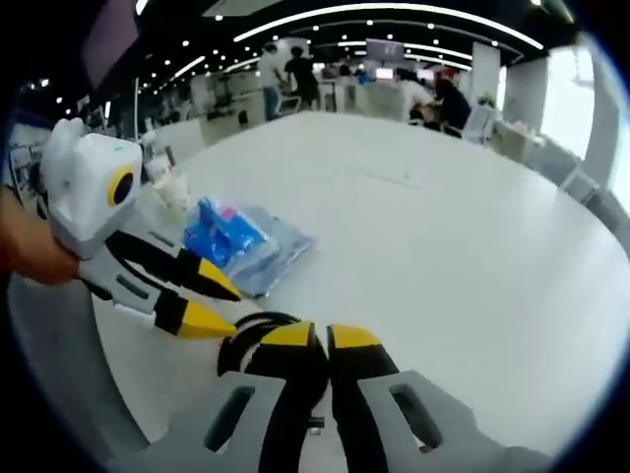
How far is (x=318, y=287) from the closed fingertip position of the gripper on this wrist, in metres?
0.102

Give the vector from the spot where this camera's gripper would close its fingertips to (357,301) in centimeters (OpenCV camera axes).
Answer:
(3.0, 1.7, 8.5)

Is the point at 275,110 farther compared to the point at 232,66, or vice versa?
the point at 232,66

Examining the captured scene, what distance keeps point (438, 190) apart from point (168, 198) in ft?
1.713

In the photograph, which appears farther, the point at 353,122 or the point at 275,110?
the point at 275,110

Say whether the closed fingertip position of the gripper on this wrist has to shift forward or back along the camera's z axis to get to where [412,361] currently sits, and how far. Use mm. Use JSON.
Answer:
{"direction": "forward", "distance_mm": 28}

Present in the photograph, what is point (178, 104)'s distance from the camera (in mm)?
3625

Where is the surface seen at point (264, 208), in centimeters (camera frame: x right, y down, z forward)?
(-9.3, -4.2, 34.9)

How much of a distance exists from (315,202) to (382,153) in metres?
0.291

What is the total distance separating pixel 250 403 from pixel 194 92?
594.0 centimetres

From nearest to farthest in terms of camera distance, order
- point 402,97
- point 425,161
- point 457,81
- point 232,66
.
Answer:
point 425,161
point 402,97
point 457,81
point 232,66

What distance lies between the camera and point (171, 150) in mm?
1508

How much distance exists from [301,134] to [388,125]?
384 mm

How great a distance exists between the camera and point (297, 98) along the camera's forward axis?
2523 millimetres

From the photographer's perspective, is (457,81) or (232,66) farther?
(232,66)

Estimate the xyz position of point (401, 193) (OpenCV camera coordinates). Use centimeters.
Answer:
(15.3, -7.3, 36.4)

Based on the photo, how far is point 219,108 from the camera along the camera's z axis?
4235 mm

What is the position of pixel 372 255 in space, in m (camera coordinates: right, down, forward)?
(0.068, 0.029, 0.258)

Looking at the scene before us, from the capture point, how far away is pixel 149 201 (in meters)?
0.423

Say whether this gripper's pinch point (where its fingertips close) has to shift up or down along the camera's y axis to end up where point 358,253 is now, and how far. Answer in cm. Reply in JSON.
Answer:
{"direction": "up", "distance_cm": 2.9}

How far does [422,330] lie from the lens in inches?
7.01

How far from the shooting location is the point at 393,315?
0.195m

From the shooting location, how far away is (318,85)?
2.675m

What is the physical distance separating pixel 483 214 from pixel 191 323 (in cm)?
46.0

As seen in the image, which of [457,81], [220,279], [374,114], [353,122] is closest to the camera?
[220,279]

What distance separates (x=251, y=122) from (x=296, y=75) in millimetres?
2143

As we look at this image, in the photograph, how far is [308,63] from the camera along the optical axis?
91.77 inches
